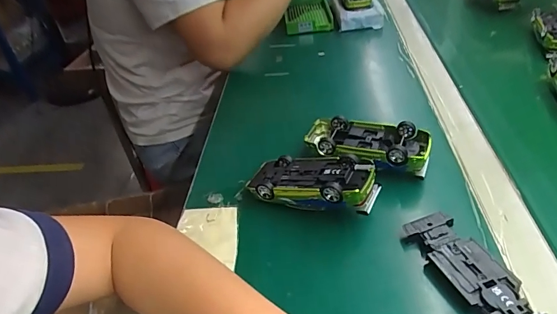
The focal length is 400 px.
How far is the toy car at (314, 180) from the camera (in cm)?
39.5
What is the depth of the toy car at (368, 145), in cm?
44.0
